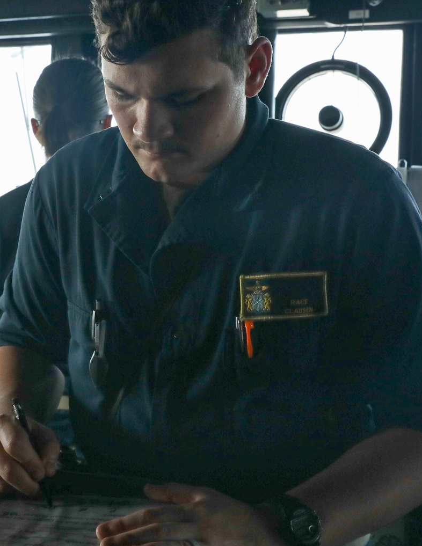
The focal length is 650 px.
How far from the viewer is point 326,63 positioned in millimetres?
2504

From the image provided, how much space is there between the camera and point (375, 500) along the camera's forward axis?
778 mm

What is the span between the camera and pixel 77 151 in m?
1.15

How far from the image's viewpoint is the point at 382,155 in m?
2.61

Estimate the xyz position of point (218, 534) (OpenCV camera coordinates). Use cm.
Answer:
(1, 27, 68)

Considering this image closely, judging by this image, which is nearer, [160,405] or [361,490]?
[361,490]

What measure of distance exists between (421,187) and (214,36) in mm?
1626

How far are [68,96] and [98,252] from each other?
1.00 meters

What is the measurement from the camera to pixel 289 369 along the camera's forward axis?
0.94 m

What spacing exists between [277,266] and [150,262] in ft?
0.63

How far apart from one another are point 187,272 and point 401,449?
39 centimetres

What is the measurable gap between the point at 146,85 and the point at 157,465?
54 cm

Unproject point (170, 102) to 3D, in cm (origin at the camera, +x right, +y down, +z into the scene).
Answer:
(-6, -24, 89)

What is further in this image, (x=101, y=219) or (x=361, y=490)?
(x=101, y=219)

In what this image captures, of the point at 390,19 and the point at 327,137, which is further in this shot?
the point at 390,19

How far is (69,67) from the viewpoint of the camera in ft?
6.30

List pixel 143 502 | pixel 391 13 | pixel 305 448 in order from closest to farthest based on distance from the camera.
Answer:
pixel 143 502
pixel 305 448
pixel 391 13

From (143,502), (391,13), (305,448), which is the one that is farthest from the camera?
(391,13)

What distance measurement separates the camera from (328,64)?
2502mm

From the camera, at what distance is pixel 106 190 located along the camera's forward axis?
1071 mm

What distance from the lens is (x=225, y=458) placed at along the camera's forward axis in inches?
36.1

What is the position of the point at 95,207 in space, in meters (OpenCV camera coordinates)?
(-0.19, -0.11, 1.04)

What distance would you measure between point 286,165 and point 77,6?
2.19 m
